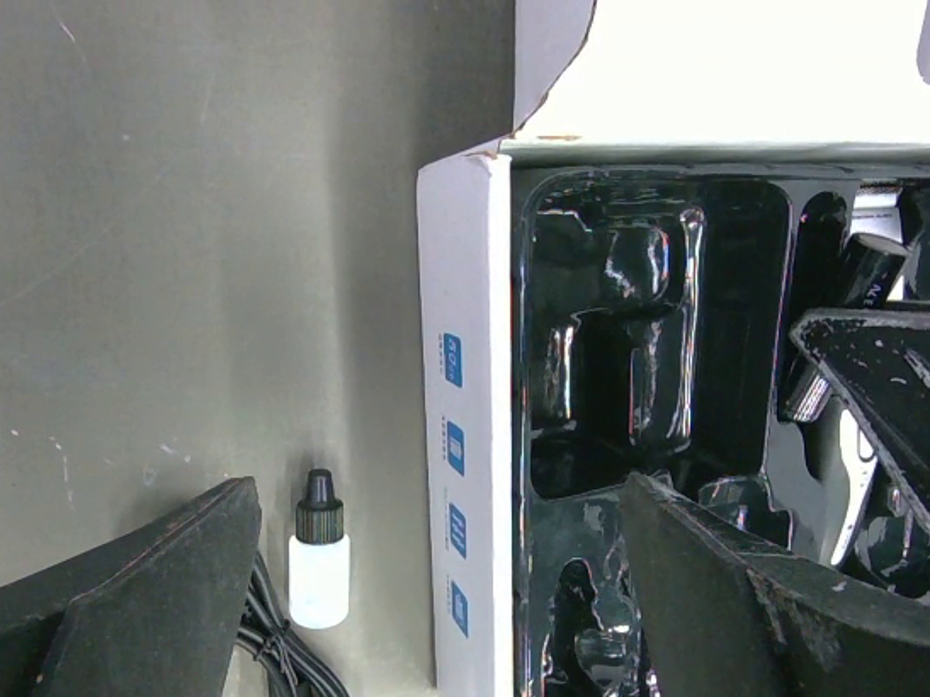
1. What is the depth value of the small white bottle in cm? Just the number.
22.2
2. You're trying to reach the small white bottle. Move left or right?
left
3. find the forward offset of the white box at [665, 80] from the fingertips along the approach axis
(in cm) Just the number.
9.8
